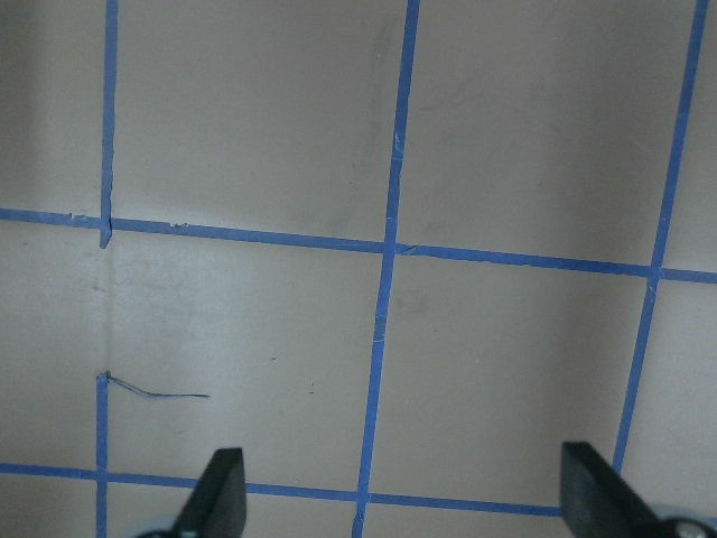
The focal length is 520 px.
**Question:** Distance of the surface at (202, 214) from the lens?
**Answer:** Roughly 44.7cm.

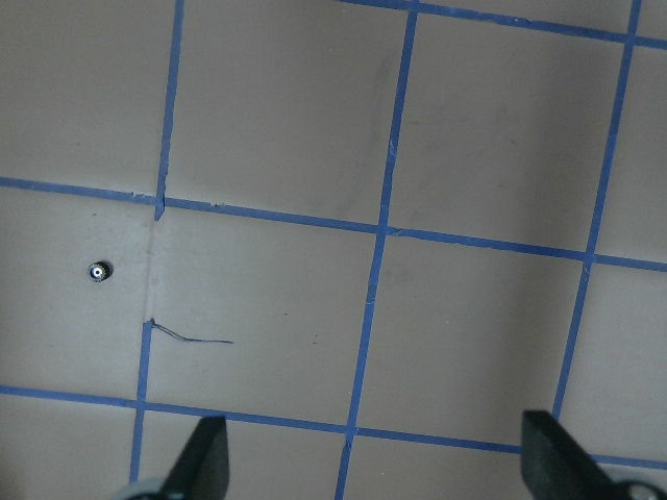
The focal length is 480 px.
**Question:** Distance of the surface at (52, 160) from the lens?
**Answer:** Roughly 52.0cm.

